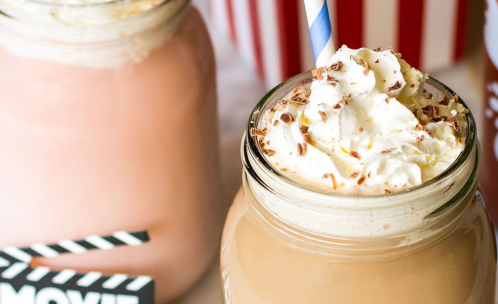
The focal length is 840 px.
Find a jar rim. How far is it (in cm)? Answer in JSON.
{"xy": [330, 194], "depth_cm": 23.5}
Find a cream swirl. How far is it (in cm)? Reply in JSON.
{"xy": [363, 126], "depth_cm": 24.9}
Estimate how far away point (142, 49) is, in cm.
30.6
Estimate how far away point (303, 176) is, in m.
0.246
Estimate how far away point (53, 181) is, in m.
0.307
